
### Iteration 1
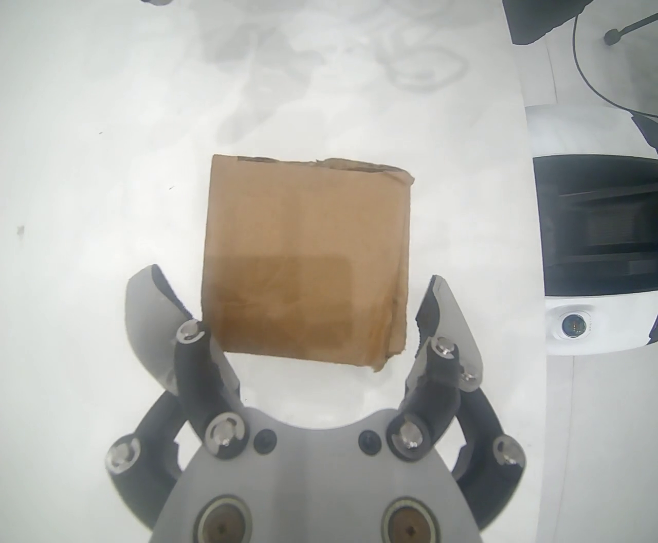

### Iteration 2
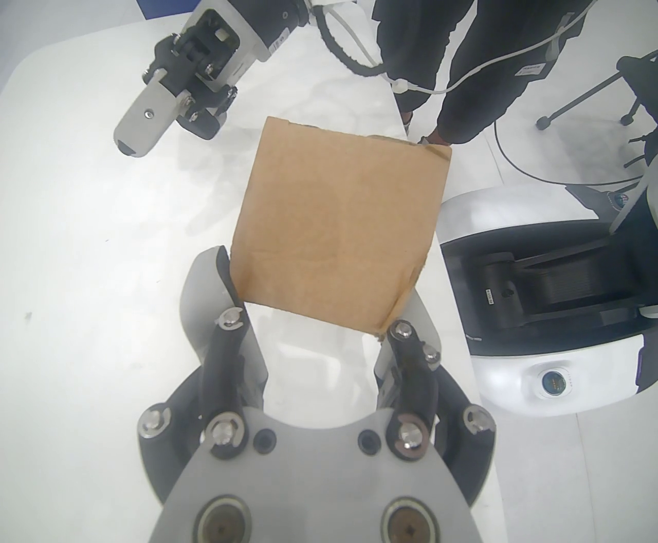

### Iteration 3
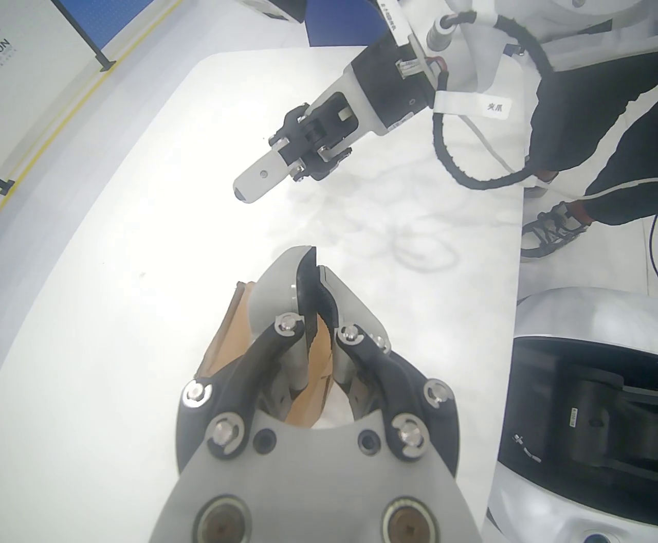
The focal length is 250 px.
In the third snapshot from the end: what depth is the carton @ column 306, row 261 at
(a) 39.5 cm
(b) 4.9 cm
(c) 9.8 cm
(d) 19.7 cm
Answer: (c)
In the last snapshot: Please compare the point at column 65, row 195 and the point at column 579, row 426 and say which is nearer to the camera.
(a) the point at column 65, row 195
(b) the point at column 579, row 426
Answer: (b)
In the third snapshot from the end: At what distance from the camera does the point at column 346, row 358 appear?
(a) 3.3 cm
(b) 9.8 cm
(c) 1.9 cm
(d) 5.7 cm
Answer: (b)
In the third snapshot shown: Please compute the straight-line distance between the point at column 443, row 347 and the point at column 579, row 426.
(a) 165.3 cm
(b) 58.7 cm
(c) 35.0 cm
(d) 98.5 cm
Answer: (b)
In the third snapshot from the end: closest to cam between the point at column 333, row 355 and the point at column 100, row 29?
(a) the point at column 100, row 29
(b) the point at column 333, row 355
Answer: (b)
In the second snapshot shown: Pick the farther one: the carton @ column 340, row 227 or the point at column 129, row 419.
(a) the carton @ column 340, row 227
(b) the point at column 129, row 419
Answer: (b)
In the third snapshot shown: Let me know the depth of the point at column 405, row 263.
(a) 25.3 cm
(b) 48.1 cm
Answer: (a)
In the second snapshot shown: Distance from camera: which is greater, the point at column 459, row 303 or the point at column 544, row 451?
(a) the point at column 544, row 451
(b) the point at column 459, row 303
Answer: (a)
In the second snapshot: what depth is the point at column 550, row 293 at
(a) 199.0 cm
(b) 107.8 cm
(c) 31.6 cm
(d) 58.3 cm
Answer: (d)
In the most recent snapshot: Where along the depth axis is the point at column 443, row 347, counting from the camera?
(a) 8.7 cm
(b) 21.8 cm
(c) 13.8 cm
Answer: (b)
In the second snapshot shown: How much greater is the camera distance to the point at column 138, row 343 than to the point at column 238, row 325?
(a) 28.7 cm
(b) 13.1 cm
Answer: (b)
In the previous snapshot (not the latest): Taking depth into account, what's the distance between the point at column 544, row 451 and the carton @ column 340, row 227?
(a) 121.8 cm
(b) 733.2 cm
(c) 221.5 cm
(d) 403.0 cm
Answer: (a)
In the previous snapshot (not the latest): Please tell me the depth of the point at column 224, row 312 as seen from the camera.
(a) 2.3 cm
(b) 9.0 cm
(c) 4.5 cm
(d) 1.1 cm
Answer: (b)
